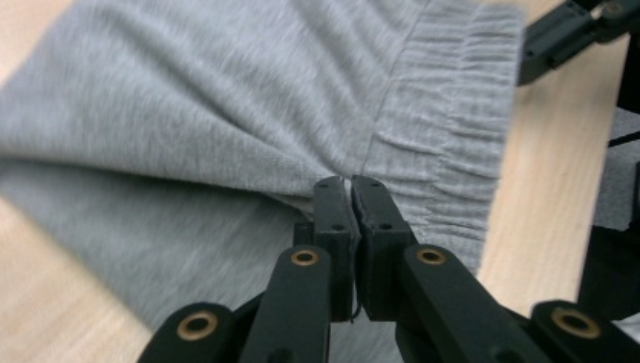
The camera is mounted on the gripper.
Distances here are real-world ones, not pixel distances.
Say how far pixel <516, 294> is from pixel <310, 288>.
Answer:
0.115 m.
Please give distance of pixel <190, 233> from pixel <403, 52>.
Answer:
0.171 m.
How far away from the viewer does pixel <310, 288> sit?
Answer:
0.062 m.
